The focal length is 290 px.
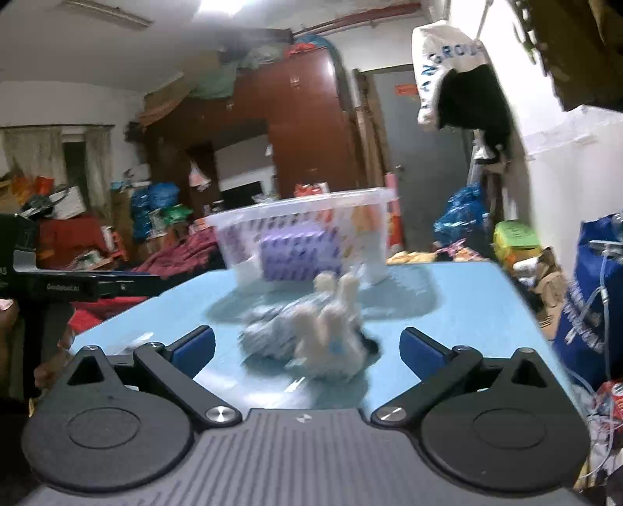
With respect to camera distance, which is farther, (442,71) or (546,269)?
(442,71)

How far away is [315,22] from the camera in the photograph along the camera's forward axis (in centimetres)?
247.7

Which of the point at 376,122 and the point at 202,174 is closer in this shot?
the point at 376,122

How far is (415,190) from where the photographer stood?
2.61 meters

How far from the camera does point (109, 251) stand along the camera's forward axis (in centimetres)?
285.9

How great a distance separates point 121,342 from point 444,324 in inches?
15.45

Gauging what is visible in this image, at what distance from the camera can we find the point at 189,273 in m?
1.35

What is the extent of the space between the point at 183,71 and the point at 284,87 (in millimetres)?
1533

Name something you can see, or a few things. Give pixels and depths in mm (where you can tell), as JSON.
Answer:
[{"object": "bin", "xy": [303, 230], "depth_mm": 391}, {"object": "blue bag", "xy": [592, 311]}, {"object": "brown wardrobe", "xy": [295, 129], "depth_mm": 2558}]

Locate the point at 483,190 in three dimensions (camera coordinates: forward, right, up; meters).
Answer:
(1.549, 1.096, 0.448)

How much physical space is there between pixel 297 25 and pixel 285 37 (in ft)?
0.97

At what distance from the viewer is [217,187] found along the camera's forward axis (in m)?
3.52

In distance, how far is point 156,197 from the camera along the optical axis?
3017mm

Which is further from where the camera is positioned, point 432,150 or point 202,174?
point 202,174

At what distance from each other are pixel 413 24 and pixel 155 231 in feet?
12.42

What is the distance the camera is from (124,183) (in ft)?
10.35

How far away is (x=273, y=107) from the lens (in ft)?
8.40

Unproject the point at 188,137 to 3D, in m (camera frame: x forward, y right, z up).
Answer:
(3.013, -1.426, 1.468)
